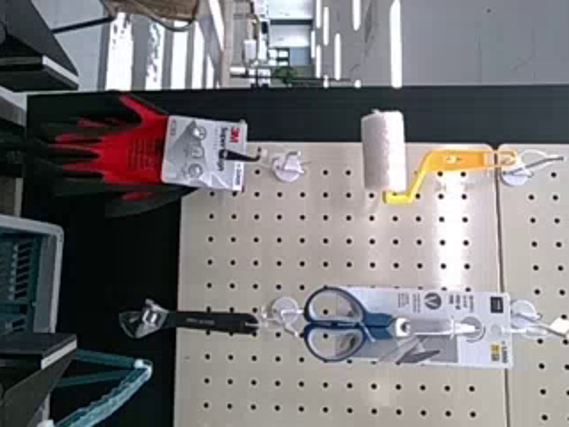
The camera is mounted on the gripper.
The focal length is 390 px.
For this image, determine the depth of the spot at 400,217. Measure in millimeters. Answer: 494 millimeters
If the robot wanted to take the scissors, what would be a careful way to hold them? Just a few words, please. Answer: By the blue handles, avoiding the blades.
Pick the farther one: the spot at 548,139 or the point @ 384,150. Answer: the spot at 548,139
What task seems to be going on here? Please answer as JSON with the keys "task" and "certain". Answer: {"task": "picking items from or hanging items on a pegboard display", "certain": false}
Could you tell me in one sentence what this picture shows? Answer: A sideways view of a pegboard display with red and black gloves, a small paint roller with an orange handle, an adjustable wrench and a pair of blue-handled scissors hanging from white hooks.
